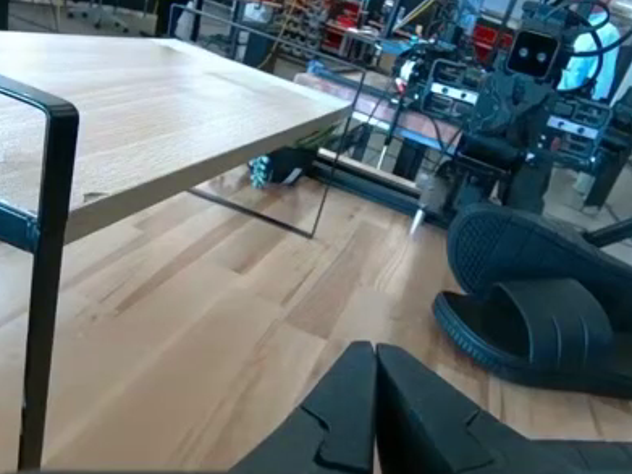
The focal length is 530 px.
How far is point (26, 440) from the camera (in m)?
0.185
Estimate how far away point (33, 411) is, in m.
0.180
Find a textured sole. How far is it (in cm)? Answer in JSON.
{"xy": [598, 384], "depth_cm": 44.8}
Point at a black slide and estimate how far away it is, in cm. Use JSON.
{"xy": [534, 332], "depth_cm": 43.3}
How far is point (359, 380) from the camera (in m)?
0.084
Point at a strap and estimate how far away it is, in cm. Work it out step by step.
Position in the image: (560, 311)
Endpoints: (529, 280), (586, 366)
Size in the image = √((586 - 529)² + (366 - 280)²) = 103 px
Actual size ≈ 8.9 cm
Distance = focal length · actual size / size in the image = 530 · 8.9 / 103 = 45.8 cm
